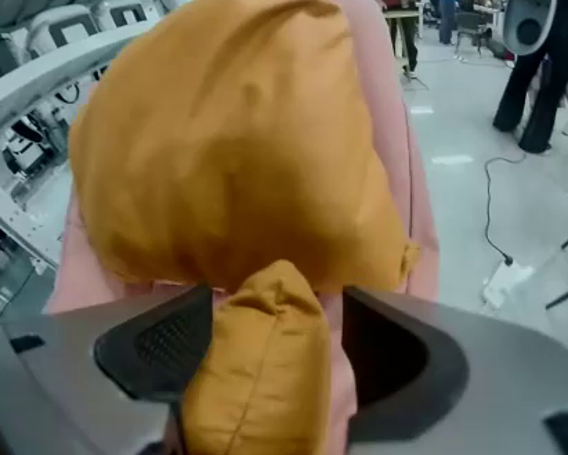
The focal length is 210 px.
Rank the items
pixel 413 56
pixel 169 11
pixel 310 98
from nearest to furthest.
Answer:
1. pixel 310 98
2. pixel 169 11
3. pixel 413 56

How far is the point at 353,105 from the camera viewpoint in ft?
0.430

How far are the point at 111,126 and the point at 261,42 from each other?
0.197 metres

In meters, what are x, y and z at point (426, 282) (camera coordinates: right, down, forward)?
(0.136, 0.057, 0.183)

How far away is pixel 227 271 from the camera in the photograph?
0.206m

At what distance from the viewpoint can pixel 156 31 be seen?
12.6 centimetres

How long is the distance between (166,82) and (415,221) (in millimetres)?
258

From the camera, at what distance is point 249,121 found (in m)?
0.132

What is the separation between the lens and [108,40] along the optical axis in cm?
39.2

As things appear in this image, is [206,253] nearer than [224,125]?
No

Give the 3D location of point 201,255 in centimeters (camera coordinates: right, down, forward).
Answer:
(-8.3, 3.0, 20.3)

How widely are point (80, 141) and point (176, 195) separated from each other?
0.234 meters

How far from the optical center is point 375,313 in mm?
74

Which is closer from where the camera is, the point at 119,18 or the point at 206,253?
the point at 206,253

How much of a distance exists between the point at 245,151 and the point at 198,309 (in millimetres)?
106

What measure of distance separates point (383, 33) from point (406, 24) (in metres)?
2.144

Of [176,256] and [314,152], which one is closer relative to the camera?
[314,152]

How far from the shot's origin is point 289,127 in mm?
126

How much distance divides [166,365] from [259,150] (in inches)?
5.10

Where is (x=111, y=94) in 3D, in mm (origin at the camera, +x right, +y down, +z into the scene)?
(-201, -144, 163)

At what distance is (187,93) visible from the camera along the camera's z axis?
0.134 meters

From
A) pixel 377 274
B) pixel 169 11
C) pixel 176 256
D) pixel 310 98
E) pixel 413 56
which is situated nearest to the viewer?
pixel 310 98

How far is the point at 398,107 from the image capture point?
164 millimetres
